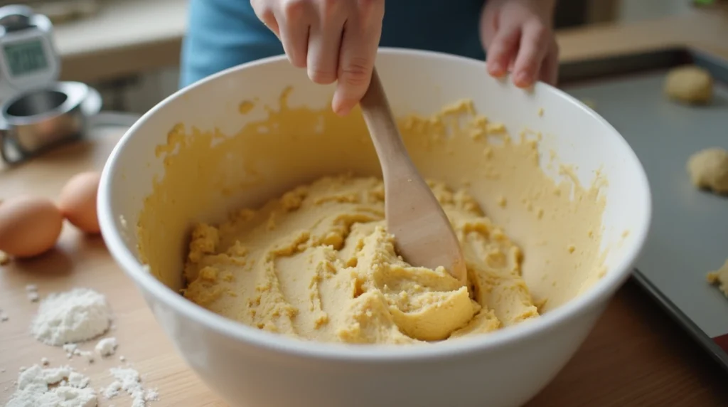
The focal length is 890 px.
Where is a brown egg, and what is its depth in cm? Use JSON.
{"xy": [81, 201], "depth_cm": 63.8}
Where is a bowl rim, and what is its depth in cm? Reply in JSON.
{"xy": [346, 349], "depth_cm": 40.8}
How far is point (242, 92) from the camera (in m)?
0.621
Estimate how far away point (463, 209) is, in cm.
65.0
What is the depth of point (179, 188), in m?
0.604
